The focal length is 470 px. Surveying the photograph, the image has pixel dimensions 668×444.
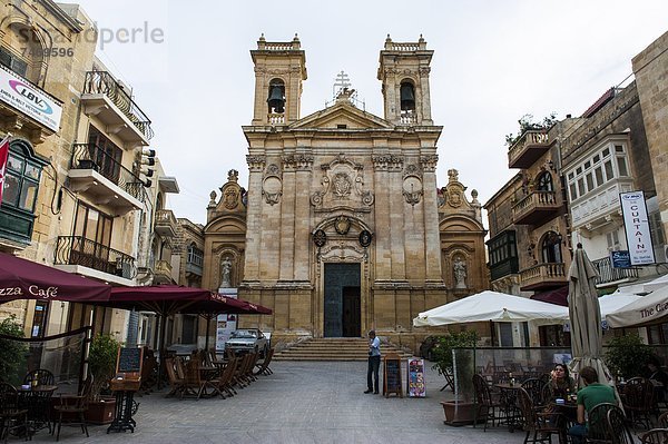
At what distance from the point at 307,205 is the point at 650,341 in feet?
62.7

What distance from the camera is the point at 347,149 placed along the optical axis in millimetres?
30828

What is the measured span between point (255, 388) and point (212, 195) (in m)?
23.5

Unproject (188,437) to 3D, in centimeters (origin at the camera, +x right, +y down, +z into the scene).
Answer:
(-236, 351, 760)

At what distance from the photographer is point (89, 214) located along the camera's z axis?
55.0 feet

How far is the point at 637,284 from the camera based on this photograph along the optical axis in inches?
624

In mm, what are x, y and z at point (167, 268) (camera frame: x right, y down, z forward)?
(-10428, 2930, 29328)

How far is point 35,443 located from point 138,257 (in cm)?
1596

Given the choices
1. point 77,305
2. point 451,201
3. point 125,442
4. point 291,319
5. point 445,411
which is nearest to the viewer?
point 125,442

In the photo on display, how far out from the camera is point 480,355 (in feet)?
31.1

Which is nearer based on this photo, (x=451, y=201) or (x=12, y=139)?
(x=12, y=139)

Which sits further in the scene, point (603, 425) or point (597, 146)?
point (597, 146)

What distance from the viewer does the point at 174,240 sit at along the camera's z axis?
34094 mm

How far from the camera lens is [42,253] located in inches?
546

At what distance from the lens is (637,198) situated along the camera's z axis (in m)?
15.6

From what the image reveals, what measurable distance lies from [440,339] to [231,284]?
72.8 feet

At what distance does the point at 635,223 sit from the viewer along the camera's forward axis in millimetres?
15453

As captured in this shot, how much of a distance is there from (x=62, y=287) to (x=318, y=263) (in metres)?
21.8

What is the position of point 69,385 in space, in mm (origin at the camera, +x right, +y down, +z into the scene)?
(-4898, 3032, 8672)

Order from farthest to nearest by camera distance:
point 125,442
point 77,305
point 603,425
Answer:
point 77,305 → point 125,442 → point 603,425

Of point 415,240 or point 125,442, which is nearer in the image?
point 125,442

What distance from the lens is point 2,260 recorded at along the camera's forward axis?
7062 millimetres

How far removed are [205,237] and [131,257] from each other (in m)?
15.2
